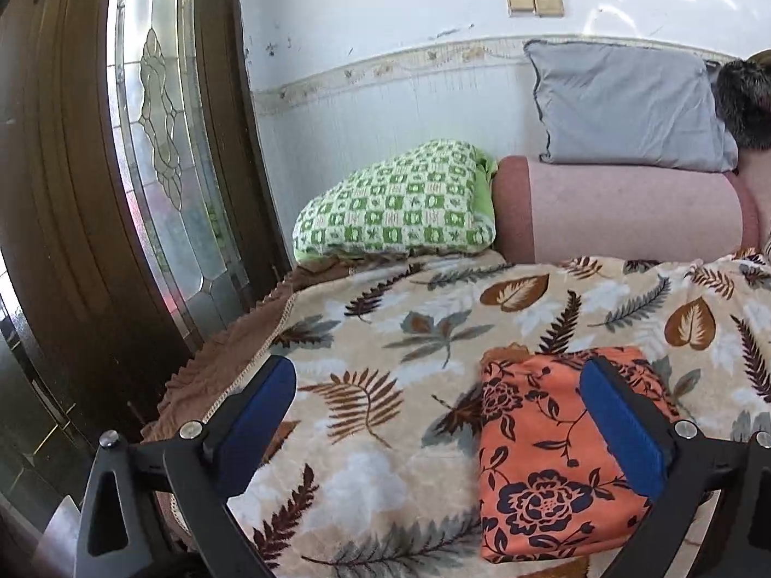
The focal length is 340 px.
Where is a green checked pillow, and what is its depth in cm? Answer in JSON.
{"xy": [392, 202], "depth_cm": 76.9}
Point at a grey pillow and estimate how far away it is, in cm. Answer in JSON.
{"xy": [629, 104], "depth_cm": 72.5}
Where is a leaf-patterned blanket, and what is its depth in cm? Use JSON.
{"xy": [382, 322], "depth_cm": 59.6}
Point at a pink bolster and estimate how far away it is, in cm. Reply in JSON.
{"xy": [623, 214], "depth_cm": 71.1}
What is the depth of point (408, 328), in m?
0.574
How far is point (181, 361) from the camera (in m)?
0.740
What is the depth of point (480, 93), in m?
0.934
